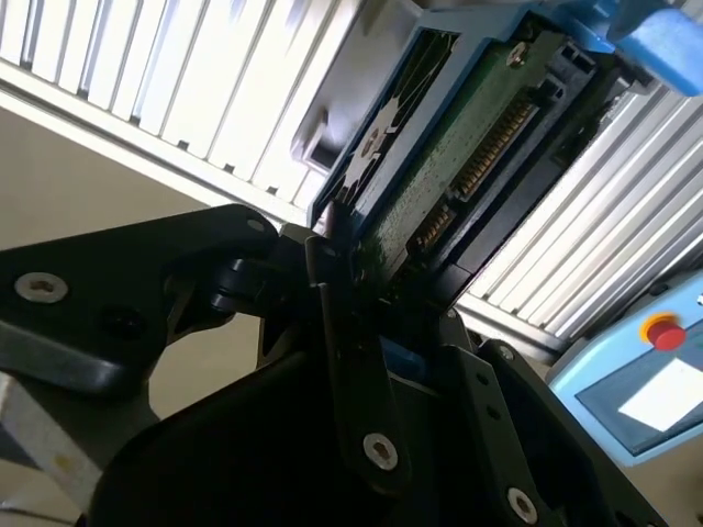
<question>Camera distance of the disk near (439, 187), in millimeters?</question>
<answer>111</answer>
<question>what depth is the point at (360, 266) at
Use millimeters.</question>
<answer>132</answer>
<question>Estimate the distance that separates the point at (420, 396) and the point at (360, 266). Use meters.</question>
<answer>0.049</answer>
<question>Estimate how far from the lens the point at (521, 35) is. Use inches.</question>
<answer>4.1</answer>
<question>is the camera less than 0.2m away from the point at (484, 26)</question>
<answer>yes</answer>
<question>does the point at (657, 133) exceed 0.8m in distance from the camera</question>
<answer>no</answer>
